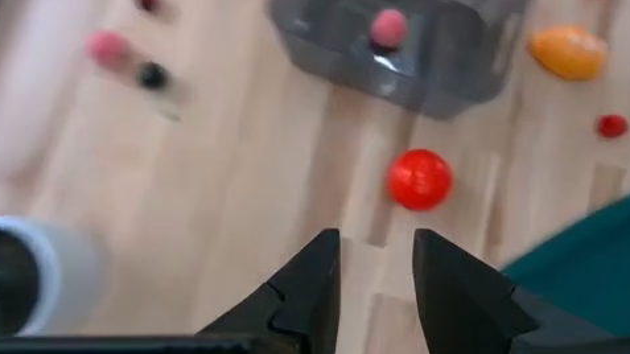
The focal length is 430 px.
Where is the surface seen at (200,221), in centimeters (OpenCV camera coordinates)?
(-10.1, 3.9, 38.8)

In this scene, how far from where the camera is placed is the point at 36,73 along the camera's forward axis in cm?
40.3

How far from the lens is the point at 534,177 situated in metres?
0.397

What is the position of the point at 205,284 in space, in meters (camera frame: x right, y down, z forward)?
(-0.095, 0.094, 0.380)

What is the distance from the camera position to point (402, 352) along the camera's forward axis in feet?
1.224

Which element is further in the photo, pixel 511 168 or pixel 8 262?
pixel 511 168

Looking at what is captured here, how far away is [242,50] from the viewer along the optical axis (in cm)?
41.1

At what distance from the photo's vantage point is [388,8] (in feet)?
1.376

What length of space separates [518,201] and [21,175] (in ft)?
1.478

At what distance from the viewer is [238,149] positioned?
0.397 m

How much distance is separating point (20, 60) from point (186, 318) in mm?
279

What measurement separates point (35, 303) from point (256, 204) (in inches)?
6.93

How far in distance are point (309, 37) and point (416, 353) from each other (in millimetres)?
309

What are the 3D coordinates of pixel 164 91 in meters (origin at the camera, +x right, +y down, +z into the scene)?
(-0.138, -0.079, 0.403)

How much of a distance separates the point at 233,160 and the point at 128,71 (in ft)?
0.418

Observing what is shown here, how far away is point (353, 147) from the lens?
15.72 inches

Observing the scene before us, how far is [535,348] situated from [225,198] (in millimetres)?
356

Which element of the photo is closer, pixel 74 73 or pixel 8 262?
pixel 8 262

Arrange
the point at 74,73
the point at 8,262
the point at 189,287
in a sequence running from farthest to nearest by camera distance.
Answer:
the point at 74,73 > the point at 189,287 > the point at 8,262

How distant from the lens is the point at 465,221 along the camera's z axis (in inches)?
15.38

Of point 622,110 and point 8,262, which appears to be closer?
point 8,262

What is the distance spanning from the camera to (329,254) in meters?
0.088

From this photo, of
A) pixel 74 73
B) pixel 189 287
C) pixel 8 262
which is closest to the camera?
pixel 8 262
